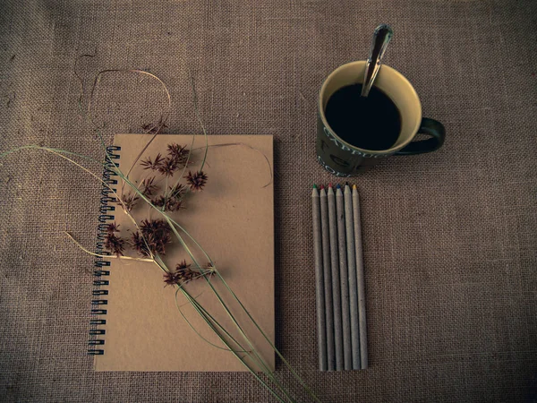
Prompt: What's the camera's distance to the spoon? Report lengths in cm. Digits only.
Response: 33.6

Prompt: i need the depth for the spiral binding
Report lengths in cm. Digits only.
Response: 41.5

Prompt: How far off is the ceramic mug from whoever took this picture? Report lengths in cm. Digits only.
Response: 35.9

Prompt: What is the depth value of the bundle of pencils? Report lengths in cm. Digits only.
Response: 40.3

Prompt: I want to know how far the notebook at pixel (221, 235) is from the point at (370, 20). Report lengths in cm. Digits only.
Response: 27.7

